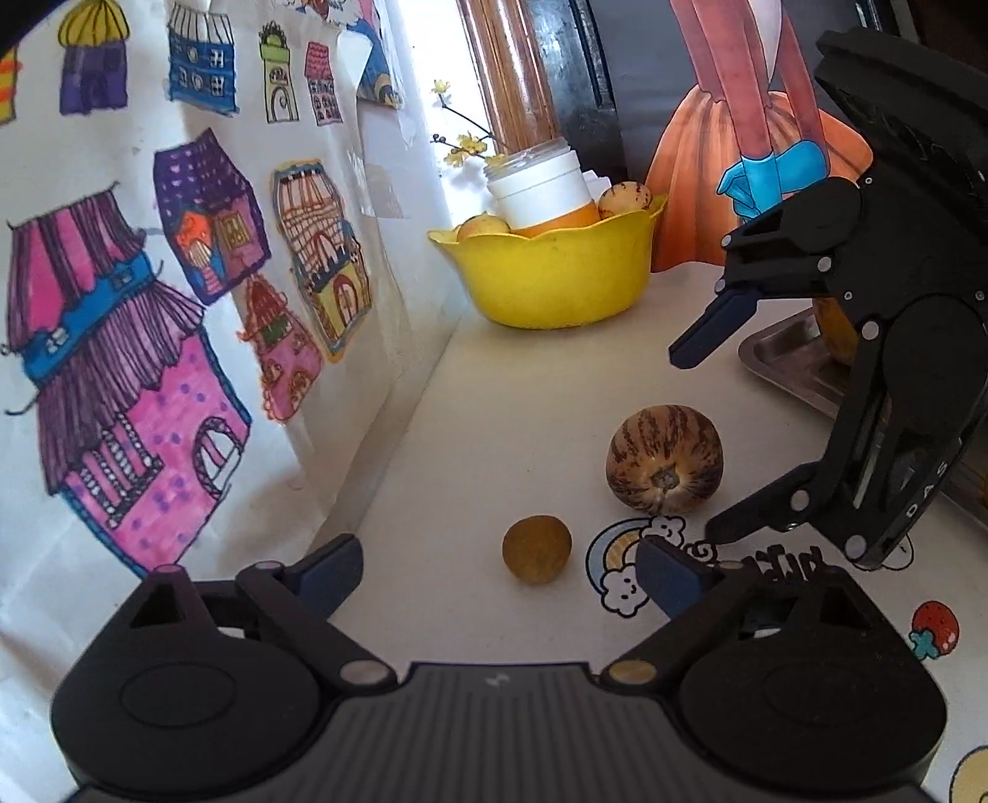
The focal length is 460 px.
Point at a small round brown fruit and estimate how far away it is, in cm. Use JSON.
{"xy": [667, 453], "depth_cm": 17.3}
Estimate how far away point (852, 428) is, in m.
0.110
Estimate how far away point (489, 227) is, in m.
0.370
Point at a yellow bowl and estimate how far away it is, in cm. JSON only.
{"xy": [567, 277], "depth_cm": 33.5}
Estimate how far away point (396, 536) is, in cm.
21.4
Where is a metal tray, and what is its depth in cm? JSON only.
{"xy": [787, 353], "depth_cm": 28.2}
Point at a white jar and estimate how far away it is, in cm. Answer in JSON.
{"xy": [540, 191], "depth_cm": 33.2}
